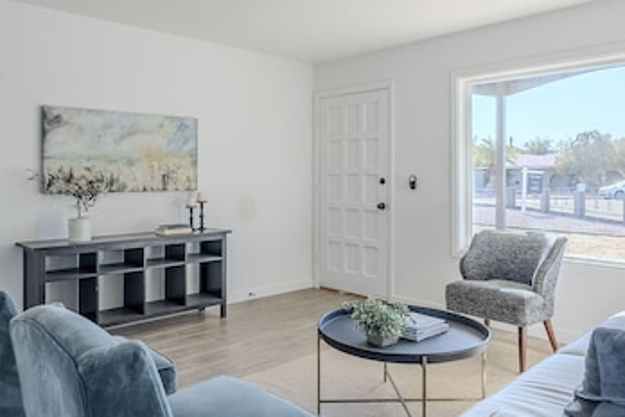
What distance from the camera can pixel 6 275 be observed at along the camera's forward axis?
3742 mm

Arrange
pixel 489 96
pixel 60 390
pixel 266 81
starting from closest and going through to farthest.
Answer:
pixel 60 390 → pixel 489 96 → pixel 266 81

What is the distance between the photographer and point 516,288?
3.50 m

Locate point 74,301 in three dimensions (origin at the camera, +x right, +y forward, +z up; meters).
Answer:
(-1.81, 4.05, -0.69)

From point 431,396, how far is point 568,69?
8.56 ft

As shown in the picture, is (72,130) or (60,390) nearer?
(60,390)

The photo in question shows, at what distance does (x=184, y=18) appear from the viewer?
4014mm

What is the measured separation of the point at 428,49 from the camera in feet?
15.2

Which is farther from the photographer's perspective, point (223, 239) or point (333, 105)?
point (333, 105)

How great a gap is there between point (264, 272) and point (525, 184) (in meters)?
2.57

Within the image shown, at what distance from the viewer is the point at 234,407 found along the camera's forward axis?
173 centimetres

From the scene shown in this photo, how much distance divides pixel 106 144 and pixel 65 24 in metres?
0.95

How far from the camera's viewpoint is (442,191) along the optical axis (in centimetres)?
461

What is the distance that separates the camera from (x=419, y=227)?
481 cm

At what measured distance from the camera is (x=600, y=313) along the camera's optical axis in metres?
3.80

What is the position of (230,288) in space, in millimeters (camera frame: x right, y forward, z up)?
(-775, 5045, -741)

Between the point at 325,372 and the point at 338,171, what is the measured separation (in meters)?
2.57

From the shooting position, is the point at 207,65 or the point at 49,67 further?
the point at 207,65

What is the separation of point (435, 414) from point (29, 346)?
2.07m

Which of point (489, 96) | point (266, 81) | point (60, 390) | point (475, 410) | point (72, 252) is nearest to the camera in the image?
point (60, 390)

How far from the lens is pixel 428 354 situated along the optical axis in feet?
7.43

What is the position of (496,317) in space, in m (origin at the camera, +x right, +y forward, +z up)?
(1.15, 3.37, -0.67)

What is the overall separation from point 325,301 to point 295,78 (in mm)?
2311
